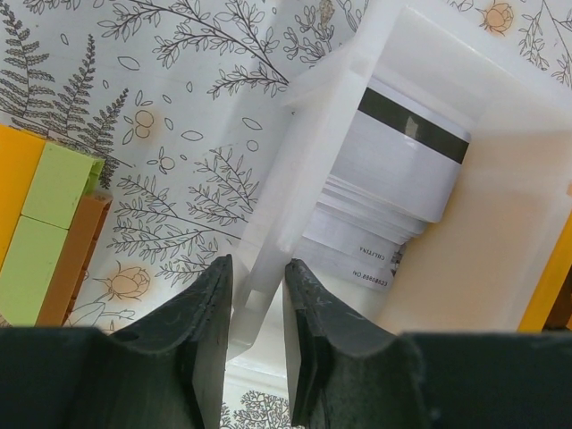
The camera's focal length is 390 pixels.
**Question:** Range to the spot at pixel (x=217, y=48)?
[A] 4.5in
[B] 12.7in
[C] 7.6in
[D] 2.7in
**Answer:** C

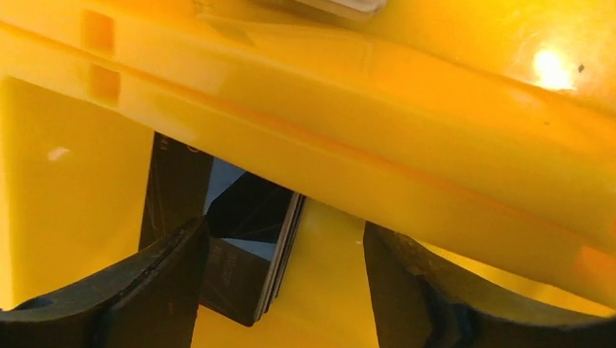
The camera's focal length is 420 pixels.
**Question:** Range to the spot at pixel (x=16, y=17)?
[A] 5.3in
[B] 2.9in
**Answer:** B

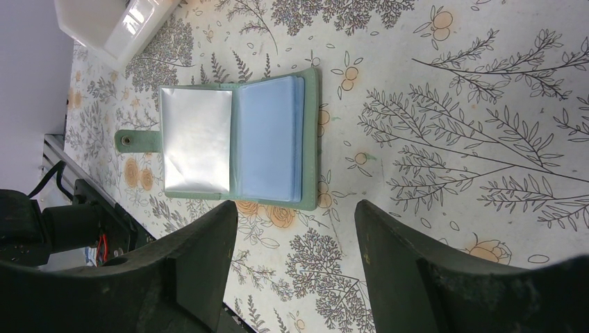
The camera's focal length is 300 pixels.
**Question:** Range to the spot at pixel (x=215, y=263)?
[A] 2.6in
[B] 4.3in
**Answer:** B

